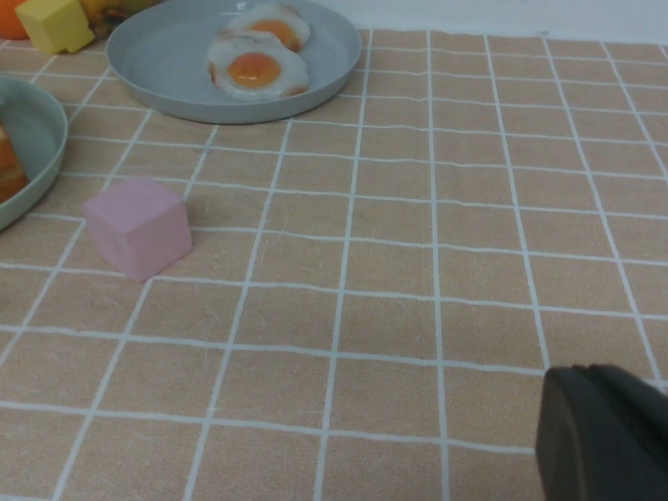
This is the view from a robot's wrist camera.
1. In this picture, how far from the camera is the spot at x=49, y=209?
36.7 cm.
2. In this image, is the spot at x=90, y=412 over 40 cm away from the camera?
No.
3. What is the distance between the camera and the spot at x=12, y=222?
35.8 cm.
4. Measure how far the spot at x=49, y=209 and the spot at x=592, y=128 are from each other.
37.4 cm.
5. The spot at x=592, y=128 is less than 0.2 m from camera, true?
No.
